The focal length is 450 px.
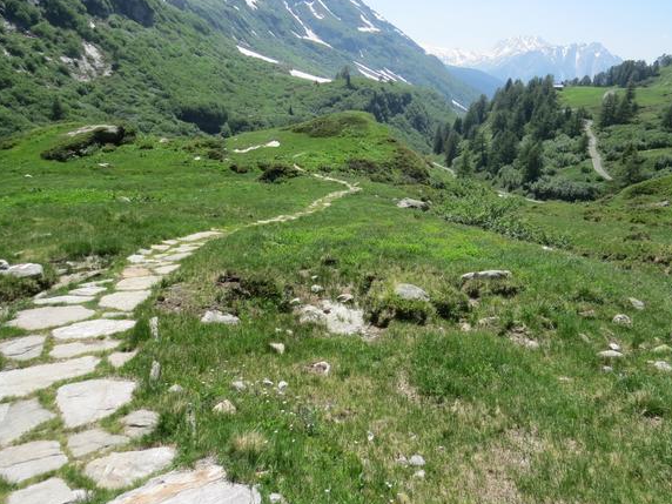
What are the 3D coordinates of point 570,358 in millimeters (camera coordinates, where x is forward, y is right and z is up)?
(9984, 5238, -2387)

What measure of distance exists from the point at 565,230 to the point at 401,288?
3271 cm

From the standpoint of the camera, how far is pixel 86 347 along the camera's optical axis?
905cm

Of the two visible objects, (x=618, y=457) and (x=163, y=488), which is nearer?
(x=163, y=488)

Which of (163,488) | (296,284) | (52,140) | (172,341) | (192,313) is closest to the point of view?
(163,488)

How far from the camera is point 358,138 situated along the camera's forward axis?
76.8 m

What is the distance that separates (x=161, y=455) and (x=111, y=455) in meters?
0.63

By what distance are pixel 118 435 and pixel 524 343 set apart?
8.93 m

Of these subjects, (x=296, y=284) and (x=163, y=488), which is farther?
(x=296, y=284)

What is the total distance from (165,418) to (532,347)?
8310mm

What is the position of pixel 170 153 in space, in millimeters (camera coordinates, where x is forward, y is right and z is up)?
(53981, -19515, 11703)

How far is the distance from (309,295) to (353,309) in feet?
4.67

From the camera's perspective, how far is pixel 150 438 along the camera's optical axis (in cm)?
605

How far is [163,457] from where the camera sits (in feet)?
18.5

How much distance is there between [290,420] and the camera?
6.81 meters

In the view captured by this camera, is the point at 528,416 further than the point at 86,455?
Yes

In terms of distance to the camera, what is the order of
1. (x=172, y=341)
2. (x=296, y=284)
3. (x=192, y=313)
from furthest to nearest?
(x=296, y=284) → (x=192, y=313) → (x=172, y=341)

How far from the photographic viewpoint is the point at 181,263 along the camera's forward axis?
15.1m

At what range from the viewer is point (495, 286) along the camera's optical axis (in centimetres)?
1389

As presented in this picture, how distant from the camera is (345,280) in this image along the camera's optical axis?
14100 mm

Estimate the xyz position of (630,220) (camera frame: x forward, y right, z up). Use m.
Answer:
(47.05, 31.28, 3.38)

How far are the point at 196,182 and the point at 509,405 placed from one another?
122ft

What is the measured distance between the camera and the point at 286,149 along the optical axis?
230ft
